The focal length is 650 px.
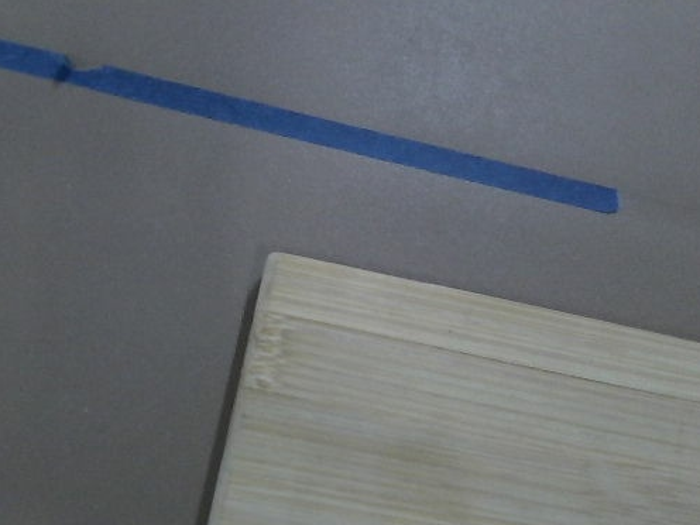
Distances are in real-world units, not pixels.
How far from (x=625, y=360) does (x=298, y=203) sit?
0.116 metres

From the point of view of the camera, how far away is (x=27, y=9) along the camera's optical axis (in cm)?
21.9

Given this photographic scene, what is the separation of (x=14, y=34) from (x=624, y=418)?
0.761ft

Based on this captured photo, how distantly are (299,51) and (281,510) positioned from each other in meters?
0.153

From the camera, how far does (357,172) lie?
0.224 m

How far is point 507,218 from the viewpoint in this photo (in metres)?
0.229

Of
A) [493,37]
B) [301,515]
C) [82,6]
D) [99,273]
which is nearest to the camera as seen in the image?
[301,515]

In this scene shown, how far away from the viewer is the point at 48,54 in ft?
0.710

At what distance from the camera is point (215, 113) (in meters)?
0.221

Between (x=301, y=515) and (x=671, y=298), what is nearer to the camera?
(x=301, y=515)

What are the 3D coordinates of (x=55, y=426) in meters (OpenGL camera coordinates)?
(-0.086, -0.048, -0.188)

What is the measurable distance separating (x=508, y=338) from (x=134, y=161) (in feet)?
0.433

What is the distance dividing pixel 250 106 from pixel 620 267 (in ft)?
0.459

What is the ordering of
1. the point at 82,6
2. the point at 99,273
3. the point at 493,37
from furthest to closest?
the point at 493,37
the point at 82,6
the point at 99,273

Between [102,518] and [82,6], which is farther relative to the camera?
[82,6]

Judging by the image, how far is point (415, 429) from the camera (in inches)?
7.48

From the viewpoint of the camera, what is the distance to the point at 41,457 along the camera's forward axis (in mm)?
185

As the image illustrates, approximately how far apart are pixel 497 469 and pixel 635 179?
120 mm

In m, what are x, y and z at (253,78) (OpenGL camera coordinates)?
(-0.033, 0.063, -0.227)

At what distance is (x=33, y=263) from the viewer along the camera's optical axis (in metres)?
0.199

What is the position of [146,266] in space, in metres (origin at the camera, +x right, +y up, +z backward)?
(-0.064, -0.001, -0.204)

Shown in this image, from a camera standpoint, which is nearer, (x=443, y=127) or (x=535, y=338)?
(x=535, y=338)

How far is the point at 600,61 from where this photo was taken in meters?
0.252
